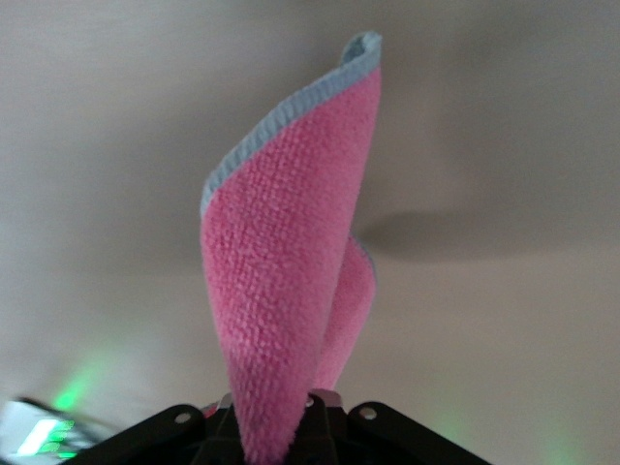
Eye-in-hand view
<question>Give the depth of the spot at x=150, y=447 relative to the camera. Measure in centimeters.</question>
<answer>9.6 centimeters</answer>
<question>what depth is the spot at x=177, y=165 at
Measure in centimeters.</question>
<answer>28.4 centimeters</answer>
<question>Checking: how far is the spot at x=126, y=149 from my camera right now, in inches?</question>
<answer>11.4 inches</answer>
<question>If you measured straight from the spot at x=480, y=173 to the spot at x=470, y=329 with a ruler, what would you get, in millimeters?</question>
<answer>148 millimeters</answer>
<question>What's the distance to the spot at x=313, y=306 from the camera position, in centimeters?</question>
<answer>13.5 centimeters</answer>
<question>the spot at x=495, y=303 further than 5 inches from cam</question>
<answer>yep</answer>
